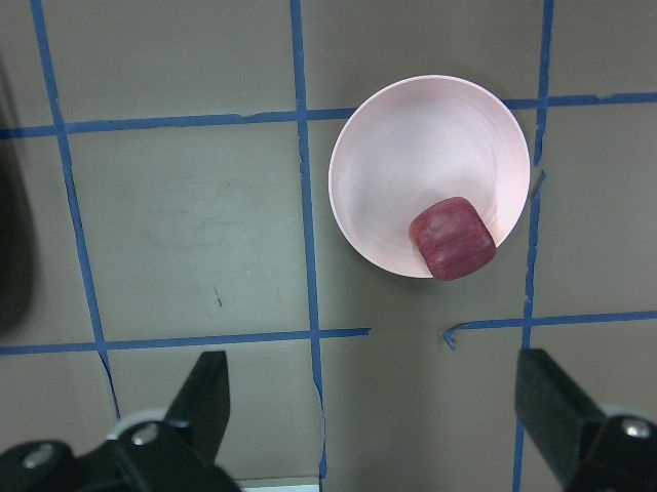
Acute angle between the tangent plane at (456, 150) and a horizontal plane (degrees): 2
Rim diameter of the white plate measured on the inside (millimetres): 184
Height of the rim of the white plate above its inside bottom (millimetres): 25
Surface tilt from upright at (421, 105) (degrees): 65
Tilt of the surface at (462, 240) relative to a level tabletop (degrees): 13
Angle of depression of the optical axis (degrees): 74
